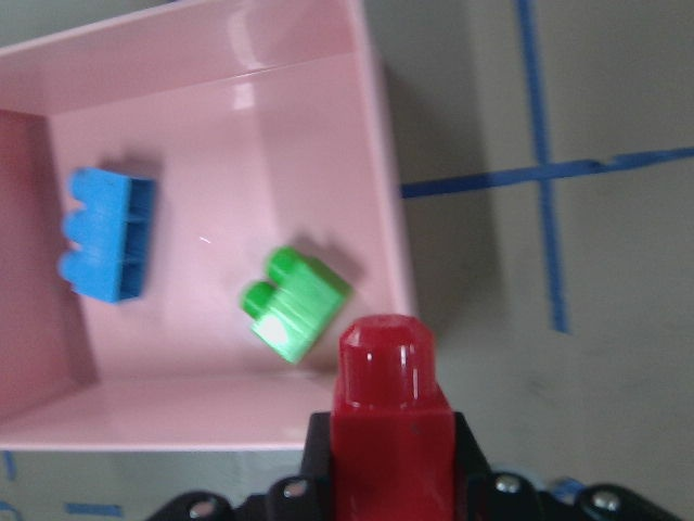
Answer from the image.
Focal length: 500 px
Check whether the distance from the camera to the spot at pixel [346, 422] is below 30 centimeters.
yes
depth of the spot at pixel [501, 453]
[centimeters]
35 centimeters
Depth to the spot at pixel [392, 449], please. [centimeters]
13 centimeters
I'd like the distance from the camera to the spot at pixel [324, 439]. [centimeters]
14 centimeters
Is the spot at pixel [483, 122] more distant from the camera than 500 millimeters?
no
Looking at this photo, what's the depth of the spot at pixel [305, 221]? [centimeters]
36 centimeters
